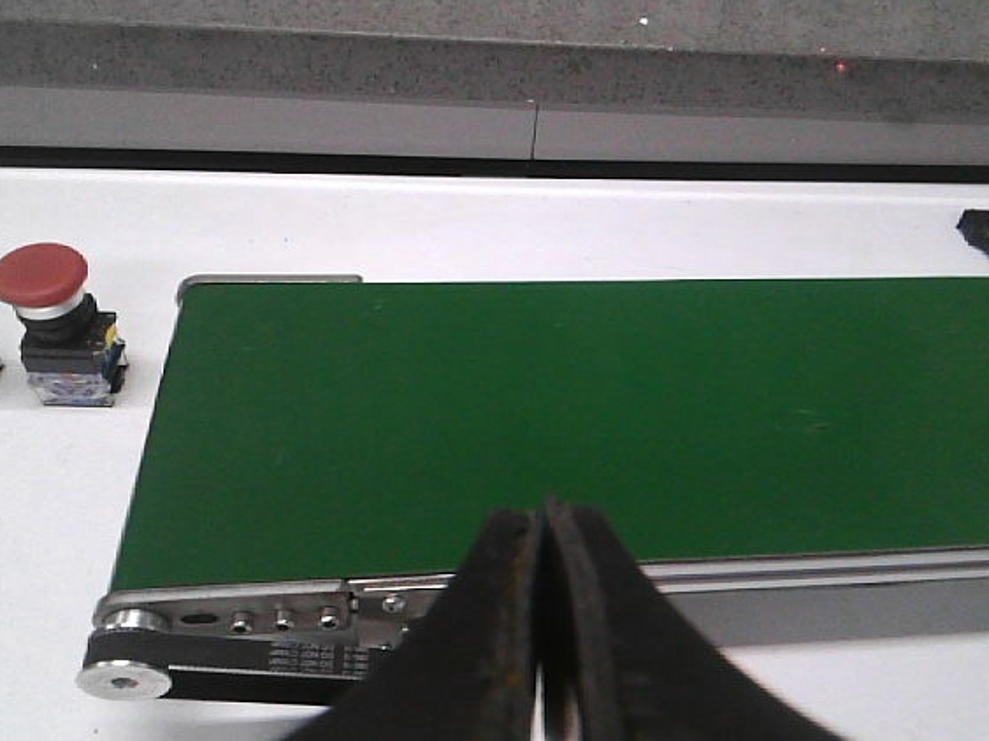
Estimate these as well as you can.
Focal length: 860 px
How big is the sideways gap from the hand to the red button, and which way in mm? Just the number. Positive means right.
Answer: -208
What's the distance from my viewpoint to the red button in mm? Just the number.
Answer: 374
